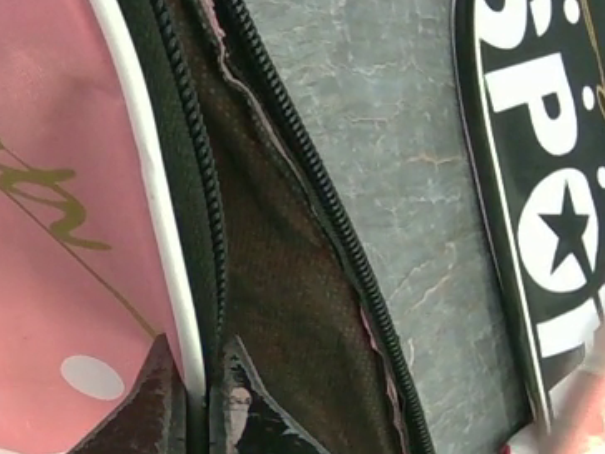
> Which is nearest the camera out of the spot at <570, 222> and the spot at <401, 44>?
The spot at <401, 44>
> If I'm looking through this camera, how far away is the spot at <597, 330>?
0.602 metres
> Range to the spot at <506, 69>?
0.546 metres
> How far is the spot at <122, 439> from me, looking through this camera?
0.087 metres
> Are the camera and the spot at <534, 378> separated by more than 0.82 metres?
No
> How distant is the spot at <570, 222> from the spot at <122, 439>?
0.547 metres
